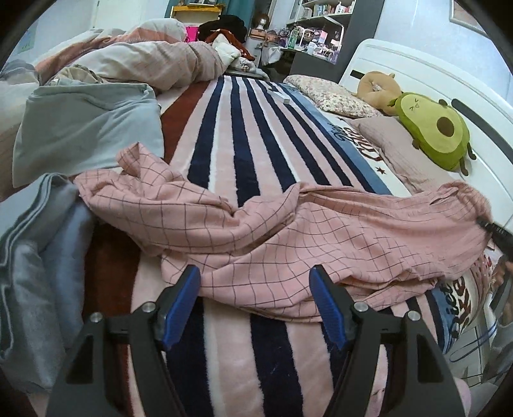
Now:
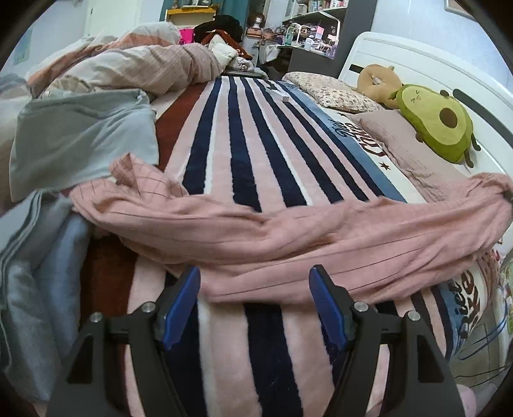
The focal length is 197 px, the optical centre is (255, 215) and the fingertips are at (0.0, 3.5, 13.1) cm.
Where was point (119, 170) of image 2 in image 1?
[126, 159]
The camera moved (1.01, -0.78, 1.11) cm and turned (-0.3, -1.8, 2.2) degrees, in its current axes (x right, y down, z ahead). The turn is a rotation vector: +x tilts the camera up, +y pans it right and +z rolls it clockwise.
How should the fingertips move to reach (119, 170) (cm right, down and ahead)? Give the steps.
Same point in image 1: (126, 159)
Lens distortion: too large to triangulate
Depth by eye ≈ 18.6 cm
Right of the camera ≈ -15.9 cm
Down from the camera ≈ -5.3 cm
From the fingertips = (right, down, depth) - fingertips = (-15.9, -5.3, 18.6) - (0.0, 3.5, 13.1) = (-15.9, -8.8, 5.5) cm
Is that point where the fingertips would close? no
